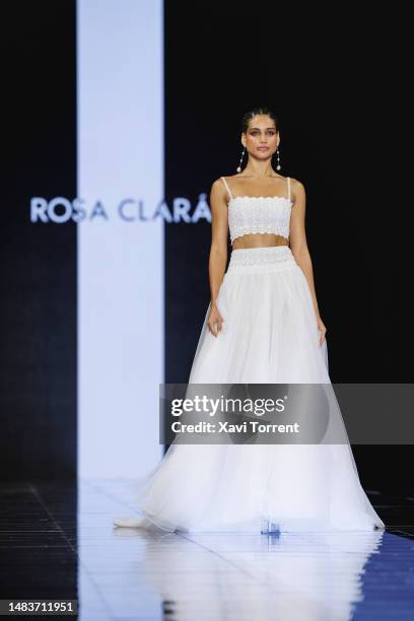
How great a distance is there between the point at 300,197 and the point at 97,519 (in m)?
1.49

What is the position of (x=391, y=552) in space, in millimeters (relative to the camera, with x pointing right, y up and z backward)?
(492, -646, -6848)

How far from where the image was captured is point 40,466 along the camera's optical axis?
14914mm

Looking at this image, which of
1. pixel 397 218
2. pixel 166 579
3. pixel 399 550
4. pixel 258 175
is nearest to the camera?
pixel 166 579

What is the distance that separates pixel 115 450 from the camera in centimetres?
1491

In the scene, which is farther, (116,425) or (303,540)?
(116,425)

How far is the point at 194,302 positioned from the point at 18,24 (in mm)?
1923

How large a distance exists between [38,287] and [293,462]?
730 centimetres

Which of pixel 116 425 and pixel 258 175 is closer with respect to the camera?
pixel 258 175

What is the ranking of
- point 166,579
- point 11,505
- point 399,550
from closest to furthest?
point 166,579 < point 399,550 < point 11,505

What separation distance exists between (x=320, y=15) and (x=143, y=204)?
1.53 meters

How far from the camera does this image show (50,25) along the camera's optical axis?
1501cm

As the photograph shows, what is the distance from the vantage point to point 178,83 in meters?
15.1

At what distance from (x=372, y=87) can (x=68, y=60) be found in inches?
81.1

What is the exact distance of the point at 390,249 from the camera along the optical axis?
44.1 ft

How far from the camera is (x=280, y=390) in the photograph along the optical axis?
8.01 meters

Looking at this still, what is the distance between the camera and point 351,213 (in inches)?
551

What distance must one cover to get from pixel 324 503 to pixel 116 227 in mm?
7332

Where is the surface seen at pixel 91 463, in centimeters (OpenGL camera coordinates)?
(-67, -89, -1492)

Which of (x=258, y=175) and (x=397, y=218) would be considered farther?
(x=397, y=218)

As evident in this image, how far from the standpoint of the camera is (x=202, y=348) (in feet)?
27.4

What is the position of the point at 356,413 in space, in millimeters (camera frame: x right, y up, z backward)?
(807, -555, -13828)

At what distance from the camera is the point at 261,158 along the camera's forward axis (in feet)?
27.2
